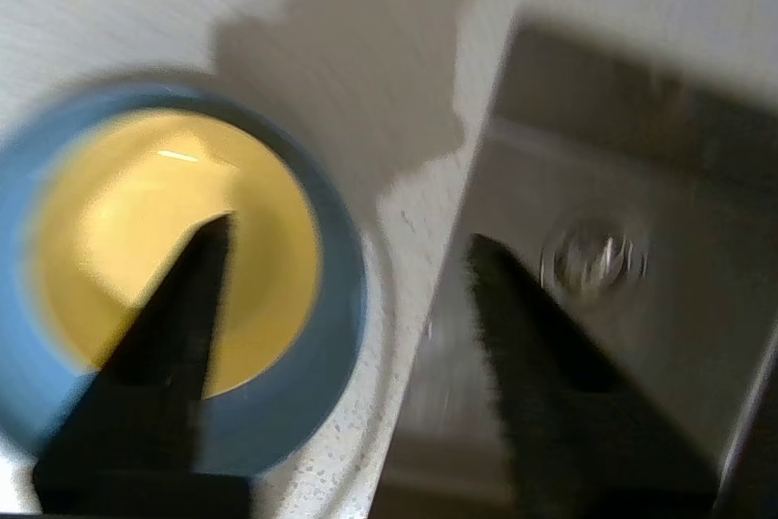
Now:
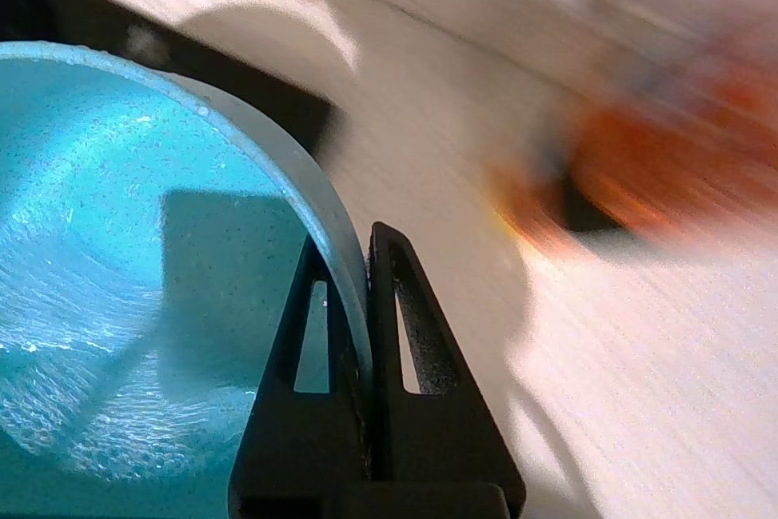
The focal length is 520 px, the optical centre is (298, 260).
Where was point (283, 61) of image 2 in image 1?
out of view
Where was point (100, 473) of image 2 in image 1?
out of view
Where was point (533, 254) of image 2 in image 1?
out of view
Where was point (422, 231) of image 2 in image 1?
out of view
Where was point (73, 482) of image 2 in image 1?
out of view
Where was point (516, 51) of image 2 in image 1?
out of view
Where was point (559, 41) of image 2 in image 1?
out of view
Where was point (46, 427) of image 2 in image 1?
out of view
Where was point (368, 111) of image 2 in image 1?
out of view
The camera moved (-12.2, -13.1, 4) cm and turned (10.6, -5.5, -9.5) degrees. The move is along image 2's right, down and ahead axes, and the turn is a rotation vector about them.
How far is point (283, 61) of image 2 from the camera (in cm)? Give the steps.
Same point in image 1: out of view, so can't triangulate
Depth by eye ≈ 21.7 cm
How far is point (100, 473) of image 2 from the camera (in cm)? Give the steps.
Same point in image 1: out of view, so can't triangulate
Depth by eye ≈ 16.7 cm
